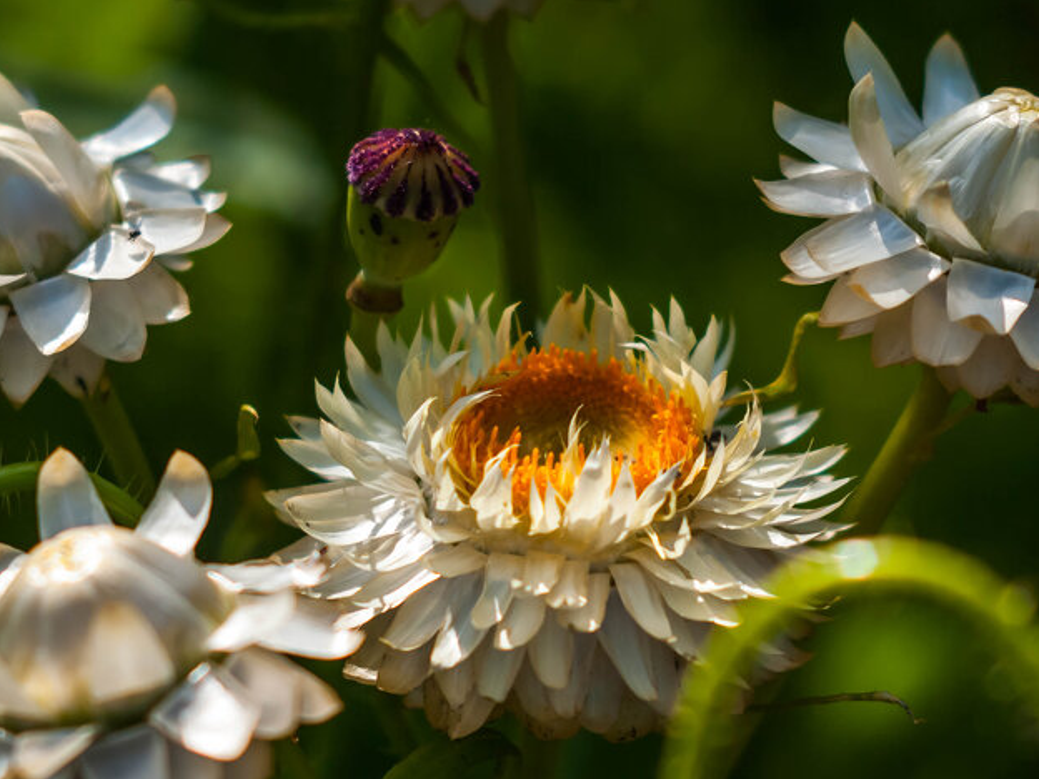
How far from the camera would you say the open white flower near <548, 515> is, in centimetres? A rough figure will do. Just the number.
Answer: 21
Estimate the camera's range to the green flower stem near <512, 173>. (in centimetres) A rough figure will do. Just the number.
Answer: 26
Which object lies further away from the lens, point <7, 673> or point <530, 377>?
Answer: point <530, 377>
